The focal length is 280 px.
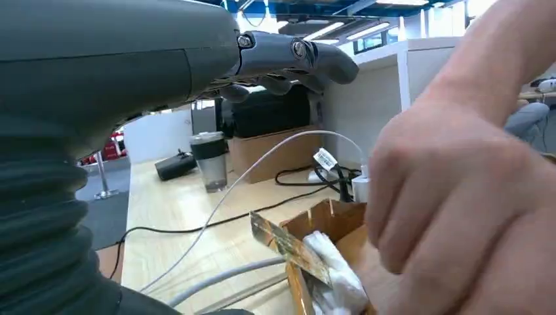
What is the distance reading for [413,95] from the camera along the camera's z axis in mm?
370

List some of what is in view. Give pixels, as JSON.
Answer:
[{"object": "card", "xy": [289, 245]}]

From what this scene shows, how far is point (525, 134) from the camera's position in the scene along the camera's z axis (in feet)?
5.15

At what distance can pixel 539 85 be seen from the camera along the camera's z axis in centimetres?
170.5

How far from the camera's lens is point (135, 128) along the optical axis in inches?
53.22
